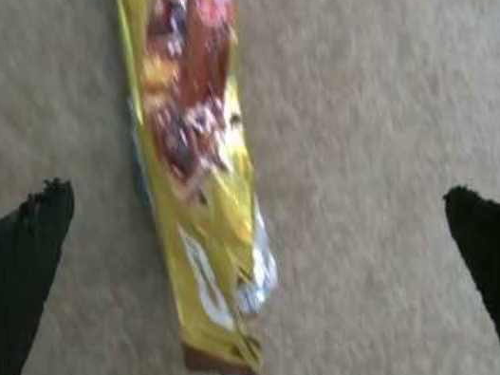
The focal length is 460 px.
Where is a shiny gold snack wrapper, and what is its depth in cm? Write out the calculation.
Position in the image: (191, 114)
Edge pixels: (133, 123), (241, 109)
Apparent size = sqrt((241 - 133)**2 + (123 - 109)**2) = 109 px
True size ~ 5.0 cm
Distance = focal length * true size / apparent size = 460 * 5.0 / 109 = 21.1 cm
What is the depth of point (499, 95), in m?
0.41
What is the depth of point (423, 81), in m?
0.35
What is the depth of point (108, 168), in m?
0.20
